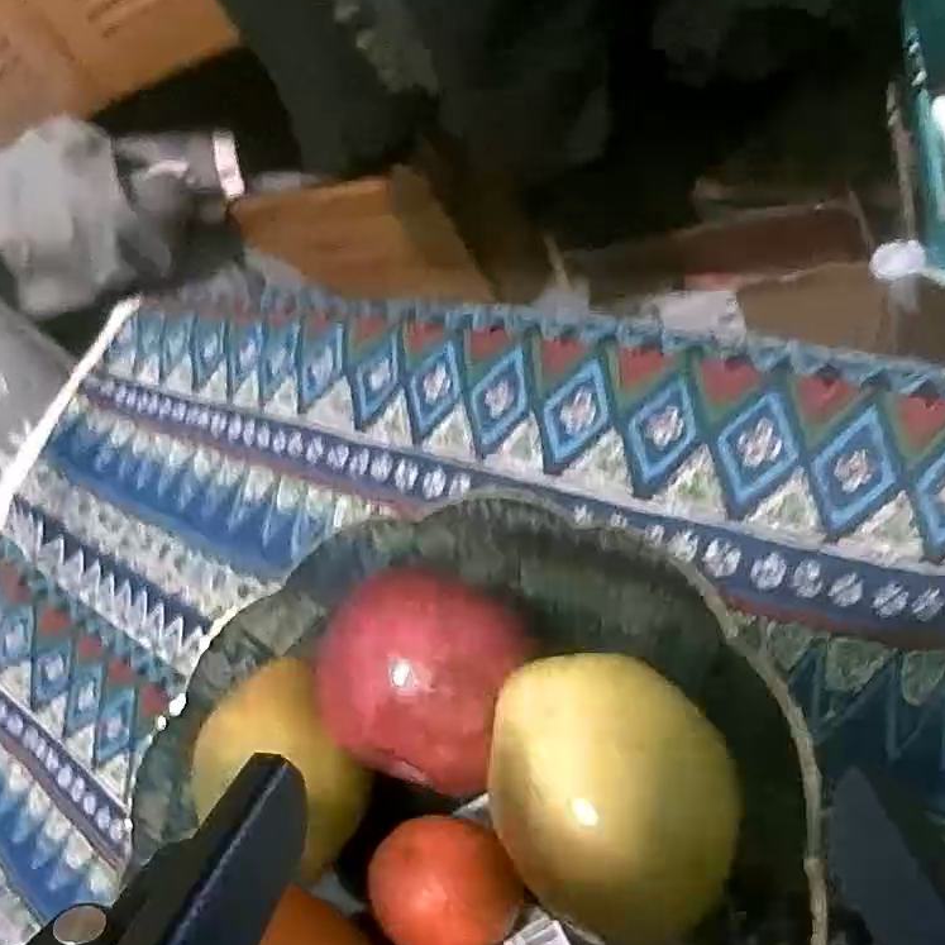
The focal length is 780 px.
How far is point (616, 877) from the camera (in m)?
0.175
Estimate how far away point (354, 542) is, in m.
0.259
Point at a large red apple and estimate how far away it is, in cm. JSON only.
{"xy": [418, 650], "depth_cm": 21.4}
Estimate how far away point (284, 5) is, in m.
0.426
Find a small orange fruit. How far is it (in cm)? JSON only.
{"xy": [447, 896], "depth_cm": 19.8}
